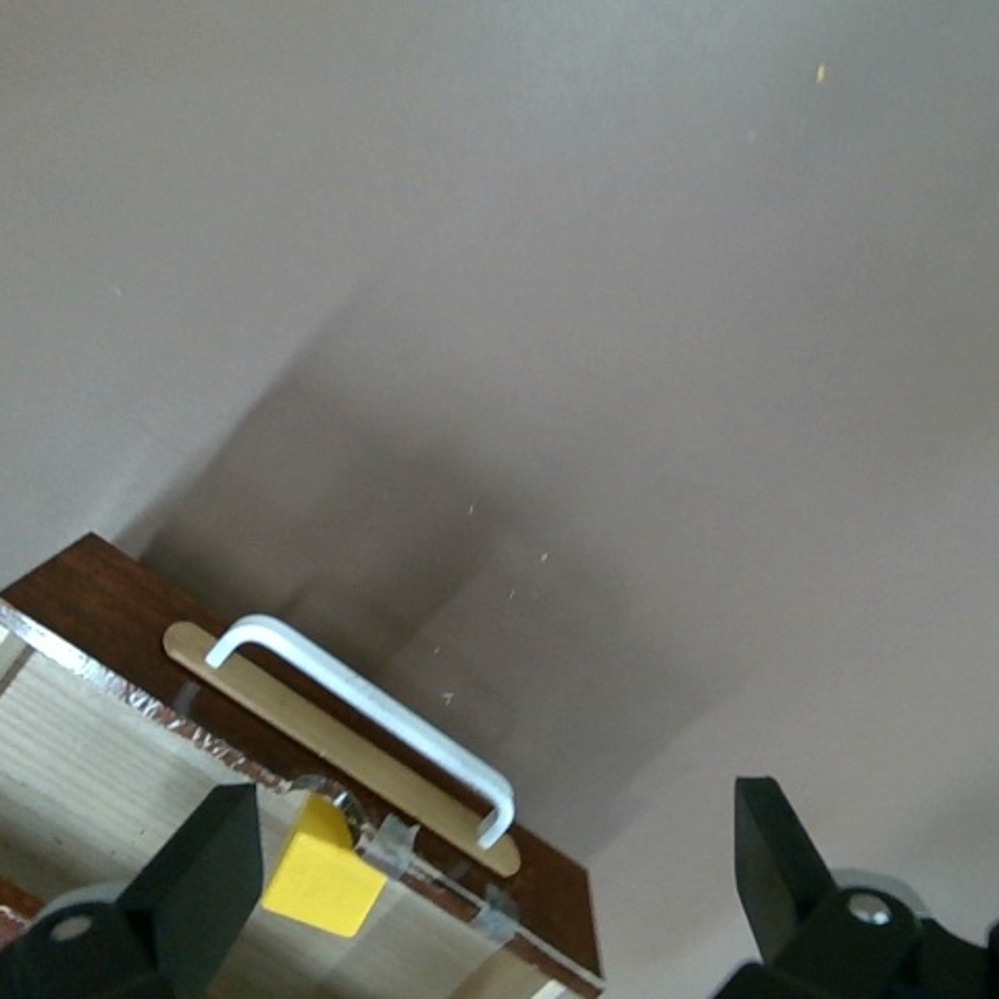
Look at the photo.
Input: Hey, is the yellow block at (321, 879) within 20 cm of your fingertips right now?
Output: Nope.
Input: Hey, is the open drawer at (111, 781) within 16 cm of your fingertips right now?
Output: Nope.
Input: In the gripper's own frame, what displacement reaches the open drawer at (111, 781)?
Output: 21.4 cm to the left; 11.2 cm down; 23.9 cm forward.
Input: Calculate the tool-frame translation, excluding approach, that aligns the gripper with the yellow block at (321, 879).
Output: 9.6 cm to the left; 14.1 cm down.
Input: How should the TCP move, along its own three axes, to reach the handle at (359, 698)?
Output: 7.6 cm to the left; 5.4 cm down; 20.2 cm forward.
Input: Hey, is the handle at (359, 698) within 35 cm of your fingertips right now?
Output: Yep.
